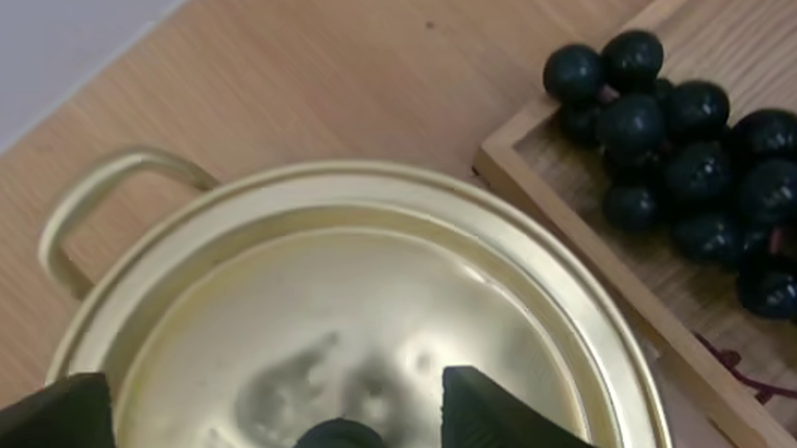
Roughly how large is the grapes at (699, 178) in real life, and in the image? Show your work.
Real size ≈ 1.9 cm
Endpoints: (686, 146), (708, 200)
Size in pixels = √((708 − 686)² + (200 − 146)²) = 58 px
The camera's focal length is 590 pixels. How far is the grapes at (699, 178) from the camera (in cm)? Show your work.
Distance from the camera = focal length × real size / size in pixels = 590 × 1.9 / 58 = 19.3 cm
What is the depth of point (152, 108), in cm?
26.2
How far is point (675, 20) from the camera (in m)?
0.231
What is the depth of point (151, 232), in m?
0.167
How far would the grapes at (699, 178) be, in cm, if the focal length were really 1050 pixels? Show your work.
Distance from the camera = focal length × real size / size in pixels = 1050 × 1.9 / 58 = 34.4 cm
